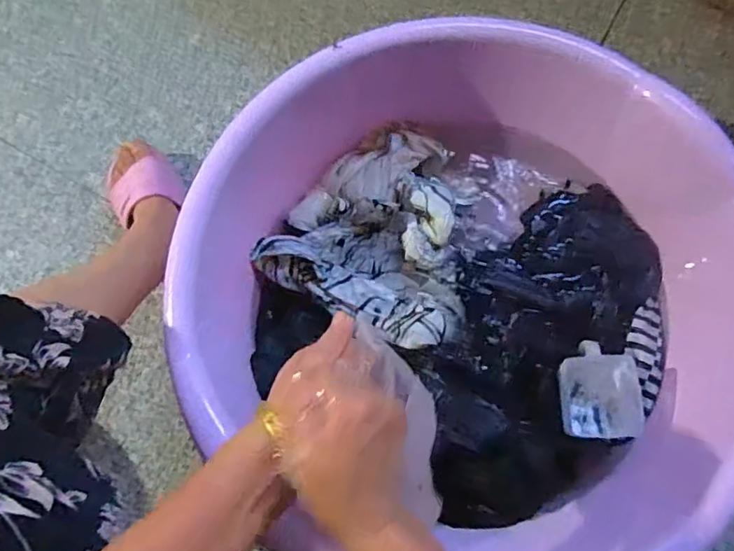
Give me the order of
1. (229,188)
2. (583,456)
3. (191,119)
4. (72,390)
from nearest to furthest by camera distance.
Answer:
(72,390) < (229,188) < (583,456) < (191,119)

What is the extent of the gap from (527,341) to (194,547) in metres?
0.428

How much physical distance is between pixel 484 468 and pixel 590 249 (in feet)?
0.920

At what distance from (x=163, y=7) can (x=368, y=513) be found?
846mm

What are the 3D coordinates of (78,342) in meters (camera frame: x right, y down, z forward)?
(-0.255, 0.058, 0.506)

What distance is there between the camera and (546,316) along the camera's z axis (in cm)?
64.9

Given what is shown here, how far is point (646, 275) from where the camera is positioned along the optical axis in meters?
0.653

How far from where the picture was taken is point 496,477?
587mm

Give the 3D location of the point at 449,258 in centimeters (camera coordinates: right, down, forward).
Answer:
(9.9, -2.1, 66.7)

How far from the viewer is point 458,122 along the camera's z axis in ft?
2.264

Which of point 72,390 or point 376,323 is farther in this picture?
point 376,323

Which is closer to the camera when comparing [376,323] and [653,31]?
[376,323]

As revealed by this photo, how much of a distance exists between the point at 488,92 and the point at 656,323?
1.088ft

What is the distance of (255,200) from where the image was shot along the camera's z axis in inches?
24.14

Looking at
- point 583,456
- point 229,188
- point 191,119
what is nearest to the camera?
point 229,188

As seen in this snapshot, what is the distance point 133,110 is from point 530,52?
0.570 meters

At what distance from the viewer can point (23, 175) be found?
801 millimetres

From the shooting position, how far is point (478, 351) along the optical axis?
64.1cm

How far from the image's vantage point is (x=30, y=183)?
0.796m

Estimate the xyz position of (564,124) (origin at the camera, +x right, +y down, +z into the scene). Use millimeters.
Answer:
(235, -181, 653)

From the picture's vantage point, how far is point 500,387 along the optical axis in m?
0.626

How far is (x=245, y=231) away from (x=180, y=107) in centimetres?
31.8
